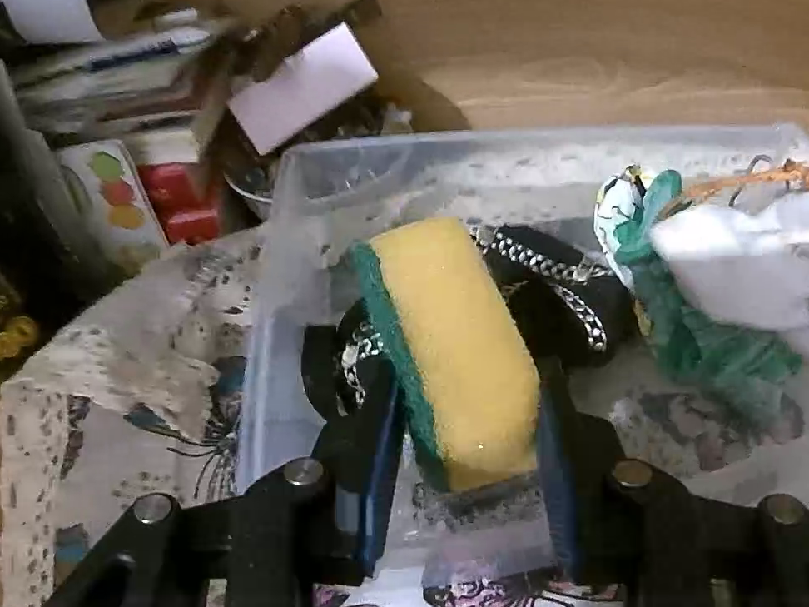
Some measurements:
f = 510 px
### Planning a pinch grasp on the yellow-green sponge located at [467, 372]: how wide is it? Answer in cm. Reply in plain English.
The width across the yellow-green sponge located at [467, 372] works out to 2.9 cm.

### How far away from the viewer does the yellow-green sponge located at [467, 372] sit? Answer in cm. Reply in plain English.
Relative to the camera, the yellow-green sponge located at [467, 372] sits at a depth of 10.9 cm.

